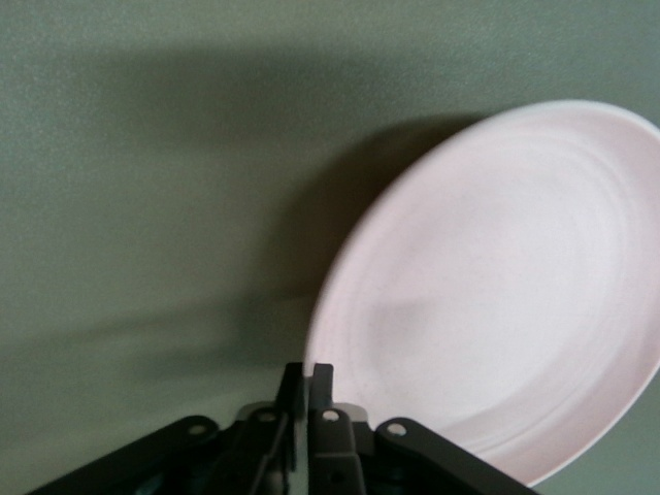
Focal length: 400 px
**Which is closer: the point at (429, 407), the point at (222, 403)?**
the point at (222, 403)

**If you measured straight from the point at (209, 422) to the point at (429, 407) with a ruler, what would you get?**
12.7 centimetres

**Which one is closer to the lens, the point at (207, 206) or the point at (470, 276), in this image?**
the point at (207, 206)

**The point at (470, 276) is how far from the point at (207, 206)?**
11.9 centimetres

**Distance of the point at (209, 422) from the lens?**
11.5 centimetres

**Say whether the point at (419, 239) is located less than 20 centimetres from the camera that shot this. Write 1 for yes and 0 for no.**
1

**What's the camera depth reading for the point at (249, 106)?**
14.0 centimetres

